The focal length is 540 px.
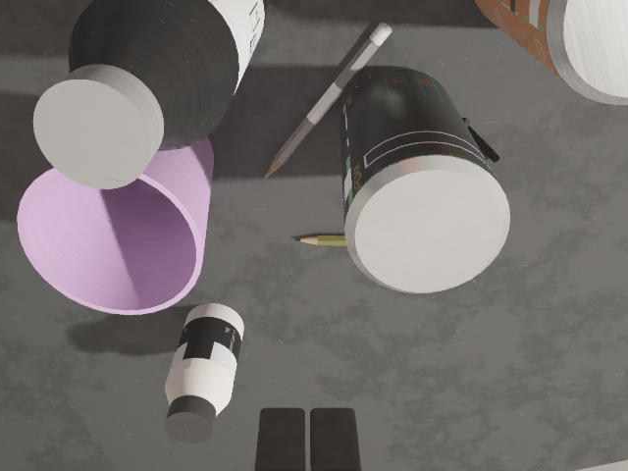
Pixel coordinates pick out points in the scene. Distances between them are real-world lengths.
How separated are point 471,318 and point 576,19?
265mm

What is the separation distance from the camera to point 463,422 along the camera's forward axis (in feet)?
1.521

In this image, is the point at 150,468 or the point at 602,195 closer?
the point at 602,195

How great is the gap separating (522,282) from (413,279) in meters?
0.185

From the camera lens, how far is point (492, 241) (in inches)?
8.55

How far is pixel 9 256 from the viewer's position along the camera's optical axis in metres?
0.379

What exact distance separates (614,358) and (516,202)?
170 millimetres

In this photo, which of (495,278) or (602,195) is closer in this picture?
(602,195)

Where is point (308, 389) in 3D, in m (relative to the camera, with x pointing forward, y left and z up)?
(0.446, 0.004, -0.127)

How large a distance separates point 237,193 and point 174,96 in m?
0.192

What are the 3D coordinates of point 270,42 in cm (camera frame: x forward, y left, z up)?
(29.5, 2.4, 10.6)

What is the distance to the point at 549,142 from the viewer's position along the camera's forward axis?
32.3 centimetres

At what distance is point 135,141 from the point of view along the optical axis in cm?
13.7

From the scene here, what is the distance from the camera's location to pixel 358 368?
0.431 metres

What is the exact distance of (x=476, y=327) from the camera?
404 millimetres

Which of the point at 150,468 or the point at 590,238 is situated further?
the point at 150,468

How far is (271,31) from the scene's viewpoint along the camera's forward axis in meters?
0.292
